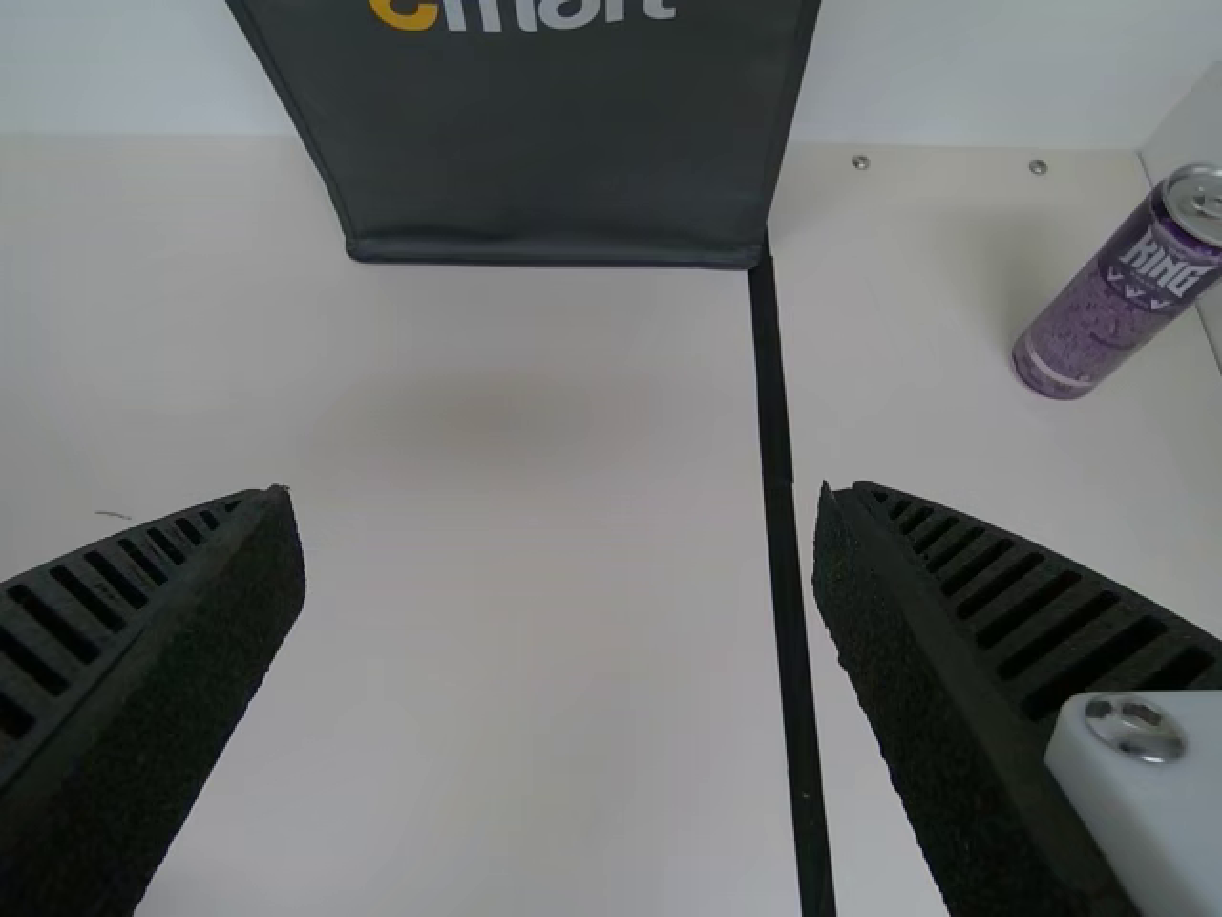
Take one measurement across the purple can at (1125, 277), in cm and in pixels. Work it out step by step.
Physical size ~ 5.5 cm
Endpoints: (1097, 252), (1172, 320)
Size in pixels = sqrt((1172 - 1097)**2 + (320 - 252)**2) = 101 px
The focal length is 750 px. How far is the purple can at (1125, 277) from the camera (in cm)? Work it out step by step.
Distance = focal length * physical size / size in pixels = 750 * 5.5 / 101 = 40.8 cm
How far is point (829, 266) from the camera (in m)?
0.55
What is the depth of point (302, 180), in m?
0.57
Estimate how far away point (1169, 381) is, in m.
0.51
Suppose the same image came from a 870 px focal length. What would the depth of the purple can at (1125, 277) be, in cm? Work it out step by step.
Distance = focal length * physical size / size in pixels = 870 * 5.5 / 101 = 47.4 cm
